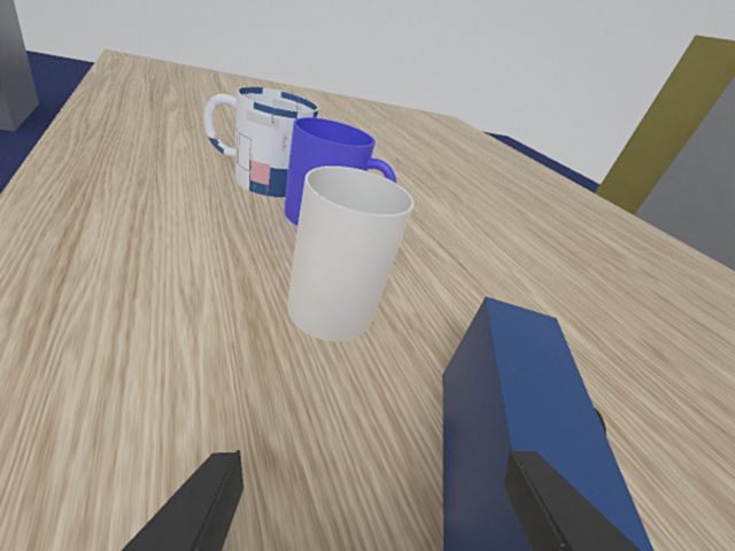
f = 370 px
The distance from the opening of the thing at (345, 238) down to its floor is 95mm.
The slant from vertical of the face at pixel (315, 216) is 0°.
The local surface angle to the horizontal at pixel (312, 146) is 90°.
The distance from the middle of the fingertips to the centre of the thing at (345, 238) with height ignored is 156mm.
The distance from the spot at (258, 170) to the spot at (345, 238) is 224mm.
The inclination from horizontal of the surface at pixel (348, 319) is 88°.
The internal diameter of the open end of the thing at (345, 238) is 64mm.
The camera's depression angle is 34°.
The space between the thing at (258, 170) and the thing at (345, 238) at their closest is 149mm.
